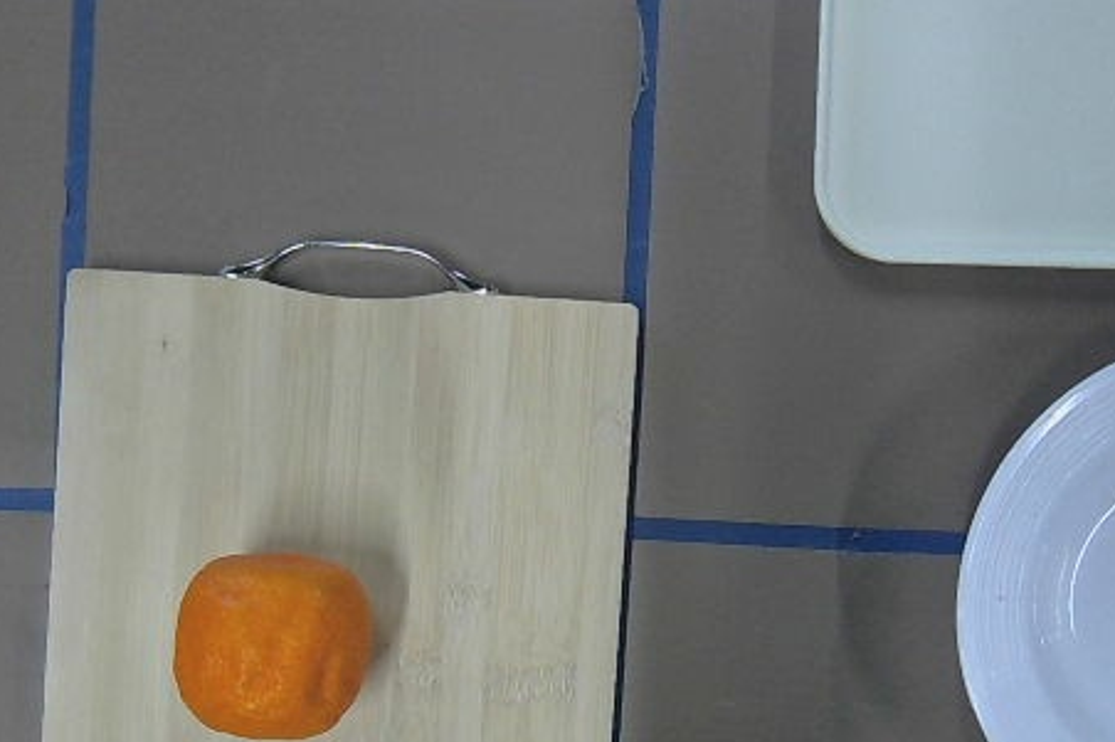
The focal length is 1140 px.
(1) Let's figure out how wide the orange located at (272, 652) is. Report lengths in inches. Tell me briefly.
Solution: Roughly 2.8 inches.
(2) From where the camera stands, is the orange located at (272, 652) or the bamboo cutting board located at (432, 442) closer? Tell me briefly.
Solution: The nearer one is the orange.
